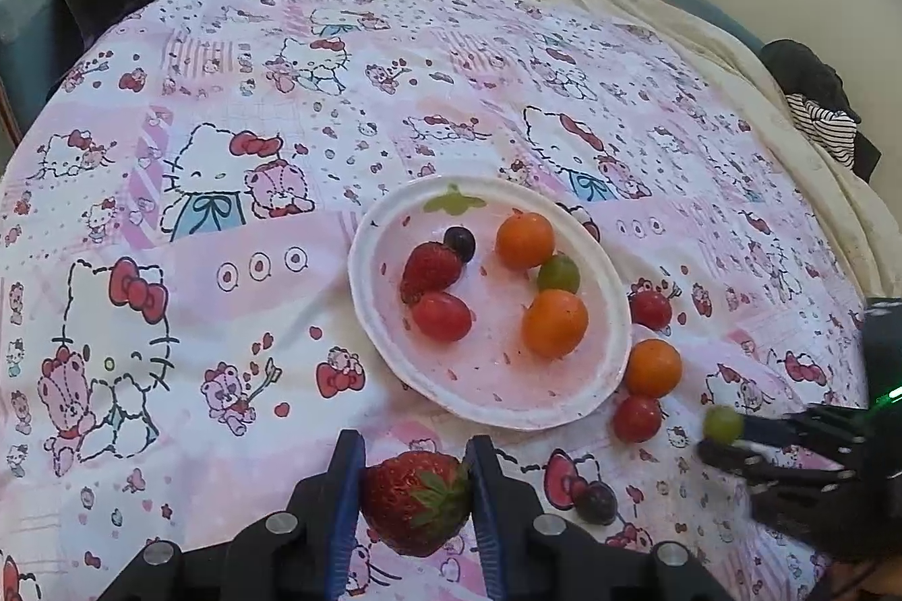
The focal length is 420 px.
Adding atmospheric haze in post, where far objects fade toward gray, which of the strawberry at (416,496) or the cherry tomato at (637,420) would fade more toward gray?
The cherry tomato
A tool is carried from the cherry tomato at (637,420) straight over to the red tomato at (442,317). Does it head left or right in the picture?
Left
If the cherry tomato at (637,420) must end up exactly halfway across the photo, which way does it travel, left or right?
Left
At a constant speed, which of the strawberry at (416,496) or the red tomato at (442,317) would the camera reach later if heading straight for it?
The red tomato
